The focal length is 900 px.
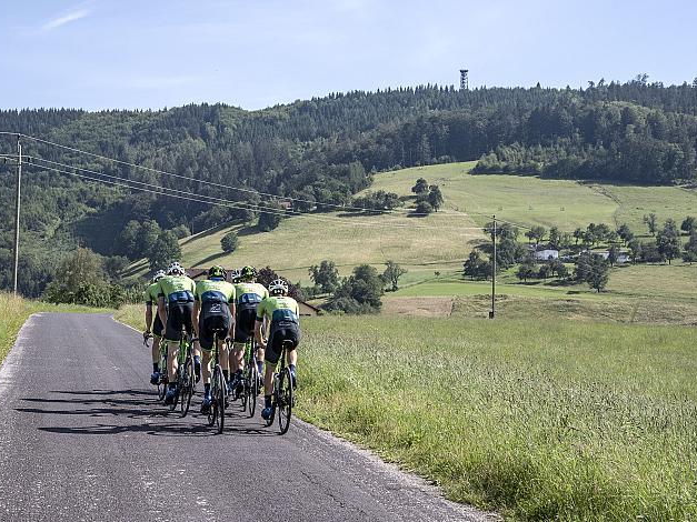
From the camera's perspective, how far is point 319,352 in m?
23.0

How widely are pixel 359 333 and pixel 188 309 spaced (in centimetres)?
3084

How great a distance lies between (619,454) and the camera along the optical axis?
9.43m

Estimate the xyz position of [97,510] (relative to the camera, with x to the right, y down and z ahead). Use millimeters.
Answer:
(-2303, 2288, 8195)

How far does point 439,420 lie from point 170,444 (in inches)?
147

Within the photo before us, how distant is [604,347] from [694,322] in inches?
1643

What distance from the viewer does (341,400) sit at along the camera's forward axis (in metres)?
15.5

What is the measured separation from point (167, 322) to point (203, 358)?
3.22ft

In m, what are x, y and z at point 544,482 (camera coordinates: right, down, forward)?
(1.97, 2.23, 9.04)

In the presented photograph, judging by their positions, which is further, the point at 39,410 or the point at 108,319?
the point at 108,319

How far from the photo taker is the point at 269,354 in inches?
521

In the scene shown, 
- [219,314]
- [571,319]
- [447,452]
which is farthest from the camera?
[571,319]

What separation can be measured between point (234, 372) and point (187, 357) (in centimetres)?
81

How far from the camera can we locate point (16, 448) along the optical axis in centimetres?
1109

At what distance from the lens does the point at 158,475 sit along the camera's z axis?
9.71 metres

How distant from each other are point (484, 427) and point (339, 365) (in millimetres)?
8072

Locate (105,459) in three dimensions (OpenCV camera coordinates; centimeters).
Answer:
(-288, 235, 1059)

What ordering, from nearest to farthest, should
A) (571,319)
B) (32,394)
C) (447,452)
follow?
(447,452) → (32,394) → (571,319)

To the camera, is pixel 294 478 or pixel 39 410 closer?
pixel 294 478

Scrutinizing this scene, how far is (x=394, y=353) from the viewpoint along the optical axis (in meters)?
24.9

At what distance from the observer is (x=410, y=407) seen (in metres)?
13.8

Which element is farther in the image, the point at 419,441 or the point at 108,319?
the point at 108,319

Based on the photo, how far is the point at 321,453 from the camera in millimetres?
11505
